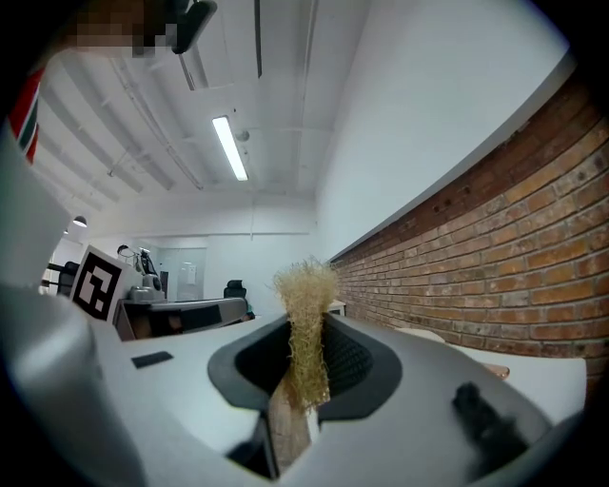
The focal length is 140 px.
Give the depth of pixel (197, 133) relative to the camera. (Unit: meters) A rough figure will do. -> 1.76 meters
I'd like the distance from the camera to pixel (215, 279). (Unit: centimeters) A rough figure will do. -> 265 centimeters
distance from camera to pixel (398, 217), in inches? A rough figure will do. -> 33 inches
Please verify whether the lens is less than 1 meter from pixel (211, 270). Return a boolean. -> False
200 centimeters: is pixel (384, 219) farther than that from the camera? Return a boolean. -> False
